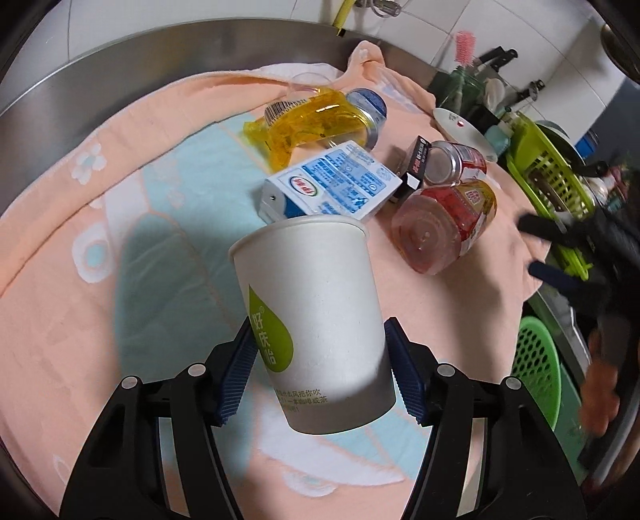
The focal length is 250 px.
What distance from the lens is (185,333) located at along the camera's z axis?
0.428 ft

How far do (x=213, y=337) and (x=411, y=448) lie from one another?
161 mm

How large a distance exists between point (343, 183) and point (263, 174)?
81 mm

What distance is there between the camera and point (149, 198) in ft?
0.538

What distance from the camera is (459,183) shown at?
209 mm

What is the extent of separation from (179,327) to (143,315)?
1.09 inches

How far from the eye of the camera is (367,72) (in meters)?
0.448

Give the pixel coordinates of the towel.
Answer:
(60, 320)

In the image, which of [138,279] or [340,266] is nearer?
[340,266]

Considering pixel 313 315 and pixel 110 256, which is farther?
pixel 110 256

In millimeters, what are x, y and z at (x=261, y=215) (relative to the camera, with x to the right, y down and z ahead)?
(-46, -33, 185)

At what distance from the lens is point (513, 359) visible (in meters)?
0.205

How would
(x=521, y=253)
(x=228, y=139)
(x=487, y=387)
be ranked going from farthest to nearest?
(x=521, y=253) → (x=228, y=139) → (x=487, y=387)

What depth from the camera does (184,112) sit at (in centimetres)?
20.0

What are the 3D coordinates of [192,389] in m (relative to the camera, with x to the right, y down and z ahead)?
(-0.041, 0.041, 0.061)

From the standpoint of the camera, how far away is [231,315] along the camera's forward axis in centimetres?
14.6

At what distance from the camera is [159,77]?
0.564 ft

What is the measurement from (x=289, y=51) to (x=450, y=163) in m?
0.304
